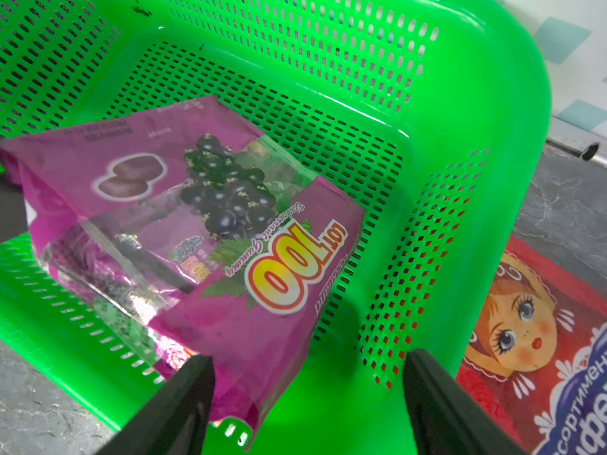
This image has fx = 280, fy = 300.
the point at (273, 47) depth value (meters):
0.238
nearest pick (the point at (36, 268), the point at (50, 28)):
point at (36, 268)
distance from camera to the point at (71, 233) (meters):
0.128
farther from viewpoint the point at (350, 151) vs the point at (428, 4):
point at (350, 151)
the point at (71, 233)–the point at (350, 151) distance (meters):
0.196
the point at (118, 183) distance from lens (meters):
0.143
